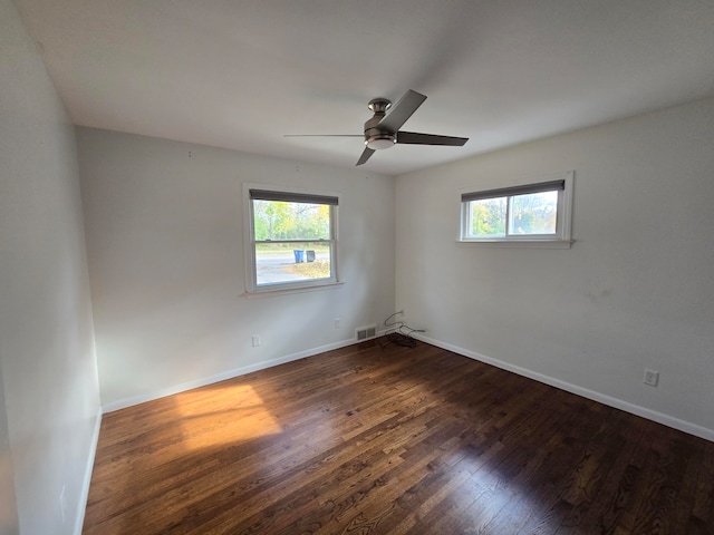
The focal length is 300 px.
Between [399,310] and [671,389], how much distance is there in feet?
9.33

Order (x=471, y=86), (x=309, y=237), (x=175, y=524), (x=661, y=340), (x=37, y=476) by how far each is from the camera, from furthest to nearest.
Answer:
(x=309, y=237) > (x=661, y=340) > (x=471, y=86) > (x=175, y=524) > (x=37, y=476)

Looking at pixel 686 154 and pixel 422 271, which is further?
pixel 422 271

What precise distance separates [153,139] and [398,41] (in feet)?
7.55

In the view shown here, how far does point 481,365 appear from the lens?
337 centimetres

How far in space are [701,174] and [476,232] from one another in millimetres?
1768

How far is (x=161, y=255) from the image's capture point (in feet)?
8.79

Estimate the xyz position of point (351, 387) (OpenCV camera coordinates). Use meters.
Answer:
(-0.05, 1.17, 2.90)

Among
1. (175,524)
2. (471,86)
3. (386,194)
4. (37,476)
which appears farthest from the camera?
(386,194)

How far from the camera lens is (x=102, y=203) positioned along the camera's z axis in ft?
7.90

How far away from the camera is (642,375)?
237cm

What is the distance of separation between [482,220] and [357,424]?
255 cm

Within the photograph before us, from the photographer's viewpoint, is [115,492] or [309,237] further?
[309,237]

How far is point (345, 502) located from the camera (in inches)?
64.6

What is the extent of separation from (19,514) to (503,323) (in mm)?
3506

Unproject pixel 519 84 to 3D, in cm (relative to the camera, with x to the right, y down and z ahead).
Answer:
(98, -111, 181)

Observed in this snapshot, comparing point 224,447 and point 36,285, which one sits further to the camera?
point 224,447

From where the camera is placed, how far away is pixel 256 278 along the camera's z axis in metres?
3.23

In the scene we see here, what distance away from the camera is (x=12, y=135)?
1103mm

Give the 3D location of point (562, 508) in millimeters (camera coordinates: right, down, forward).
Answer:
(1101, 1292, 1595)

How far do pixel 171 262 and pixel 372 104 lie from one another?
221 cm

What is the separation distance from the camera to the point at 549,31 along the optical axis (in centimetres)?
136

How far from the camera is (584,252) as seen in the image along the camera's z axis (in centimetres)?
261
